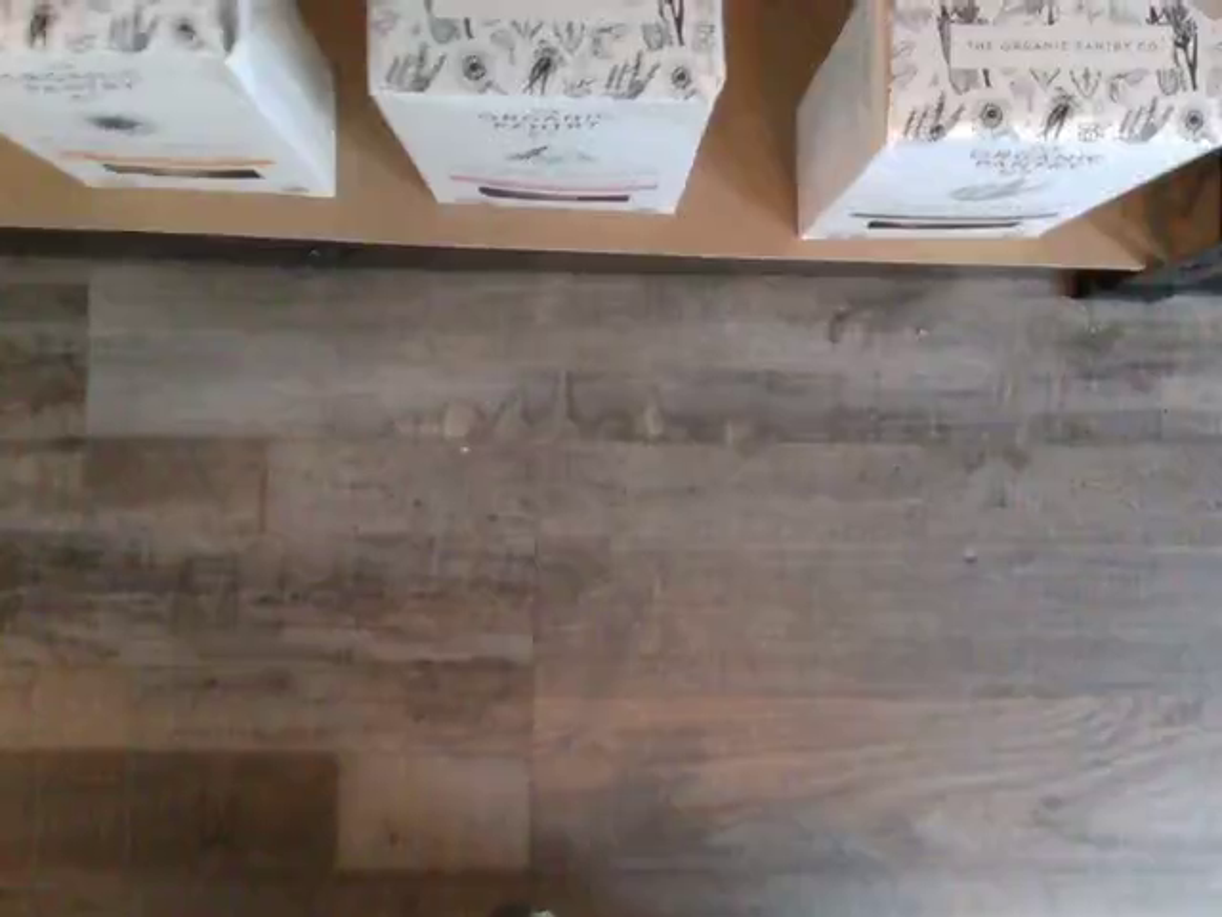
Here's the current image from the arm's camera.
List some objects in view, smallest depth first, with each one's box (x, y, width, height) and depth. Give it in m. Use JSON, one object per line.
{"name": "white printed box", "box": [798, 0, 424, 239], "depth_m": 0.398}
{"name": "white printed box", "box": [369, 0, 357, 212], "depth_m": 0.403}
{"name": "white printed box", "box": [0, 0, 336, 197], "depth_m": 0.427}
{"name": "brown wooden shelf", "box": [0, 0, 1218, 269], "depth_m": 0.583}

